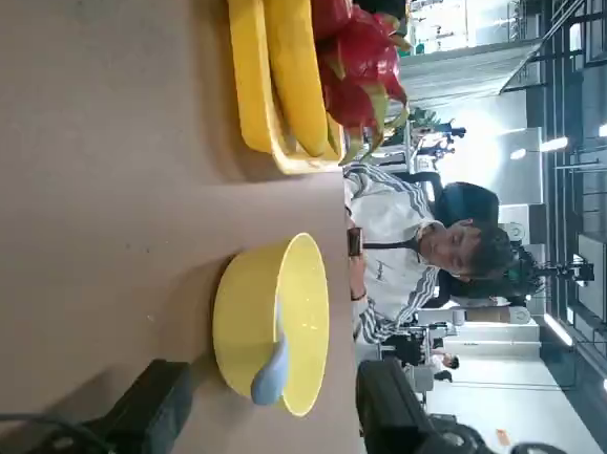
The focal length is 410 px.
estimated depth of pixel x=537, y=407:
5.31 meters
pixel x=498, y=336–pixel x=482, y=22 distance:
4.39 meters
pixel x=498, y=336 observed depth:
6.01 meters
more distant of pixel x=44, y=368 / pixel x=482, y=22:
pixel x=482, y=22
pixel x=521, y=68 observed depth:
5.22 meters
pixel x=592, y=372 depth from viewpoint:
5.01 meters
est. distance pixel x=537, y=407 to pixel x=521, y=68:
4.46 meters
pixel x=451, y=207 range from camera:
1.40 meters
